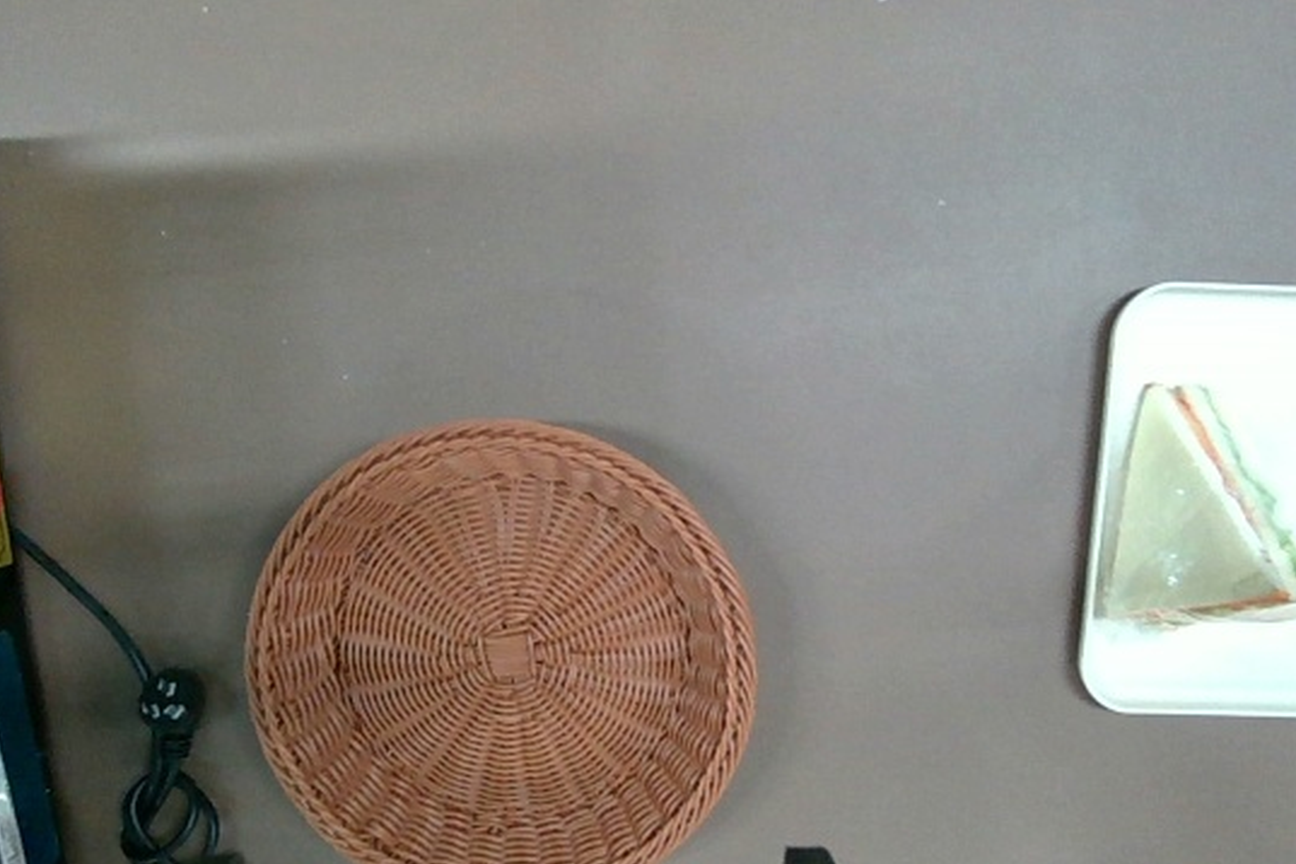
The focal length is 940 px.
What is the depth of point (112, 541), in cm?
58.4
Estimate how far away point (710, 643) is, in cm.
55.1
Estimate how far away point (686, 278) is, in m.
0.559
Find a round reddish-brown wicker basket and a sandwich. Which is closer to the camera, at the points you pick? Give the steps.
Round reddish-brown wicker basket: at (500, 650), depth ≈ 57.6 cm
Sandwich: at (1203, 551), depth ≈ 51.4 cm
Comparison: 51.4 < 57.6
Answer: sandwich
